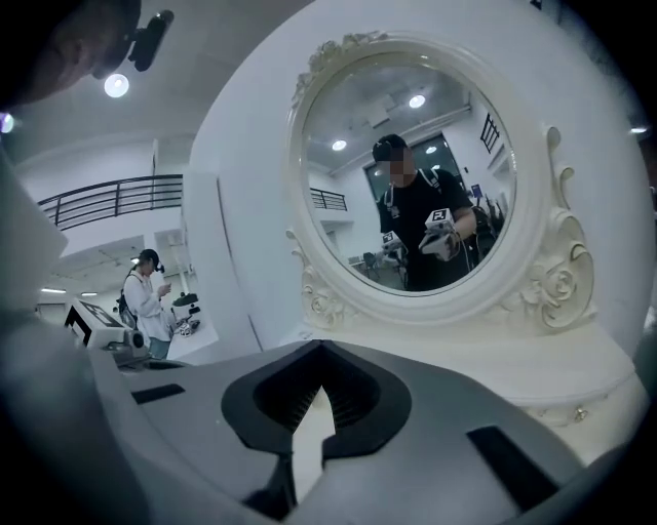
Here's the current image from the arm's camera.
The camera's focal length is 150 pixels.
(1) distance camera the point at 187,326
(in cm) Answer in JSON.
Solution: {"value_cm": 93.3}
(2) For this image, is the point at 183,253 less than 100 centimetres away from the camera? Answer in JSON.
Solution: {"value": false}
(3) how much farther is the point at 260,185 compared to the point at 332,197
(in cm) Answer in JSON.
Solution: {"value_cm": 18.0}
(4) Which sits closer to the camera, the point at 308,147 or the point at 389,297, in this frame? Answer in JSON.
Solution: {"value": "point at 389,297"}
